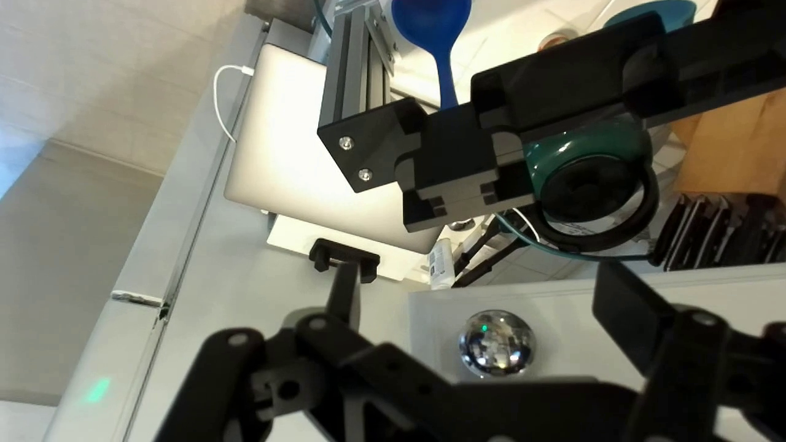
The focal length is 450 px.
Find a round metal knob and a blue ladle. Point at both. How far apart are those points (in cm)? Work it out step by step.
Round metal knob: pixel (498, 336), depth: about 18.7 cm
Blue ladle: pixel (430, 20), depth: about 49.0 cm
Offset in the image plane: about 26.9 cm
Depth offset = 49.0 - 18.7 = 30.3 cm
Distance = sqrt(offset in the image plane^2 + depth offset^2) = sqrt(26.9^2 + 30.3^2) = 40.5 cm
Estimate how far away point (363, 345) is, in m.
0.103
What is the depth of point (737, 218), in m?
0.557
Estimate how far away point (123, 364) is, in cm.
66.5
